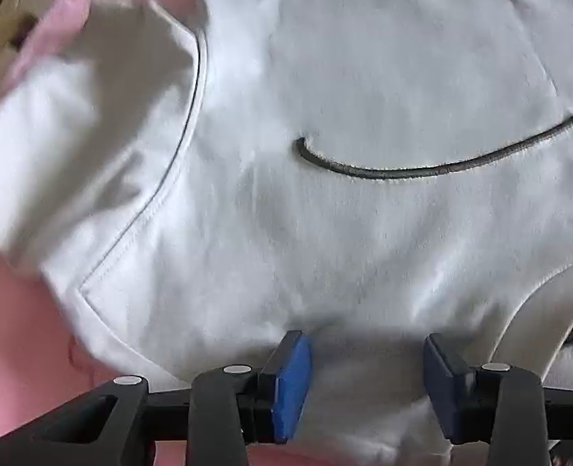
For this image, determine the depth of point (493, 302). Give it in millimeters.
Point (493, 302) sits about 161 mm away.
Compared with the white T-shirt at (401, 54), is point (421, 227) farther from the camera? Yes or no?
No.
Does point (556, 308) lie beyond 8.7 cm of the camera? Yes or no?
Yes.
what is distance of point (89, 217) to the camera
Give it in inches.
Maybe 7.0 in.
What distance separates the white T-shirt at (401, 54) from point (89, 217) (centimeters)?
I get 16.4 cm.
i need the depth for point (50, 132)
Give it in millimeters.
Roughly 211 mm.
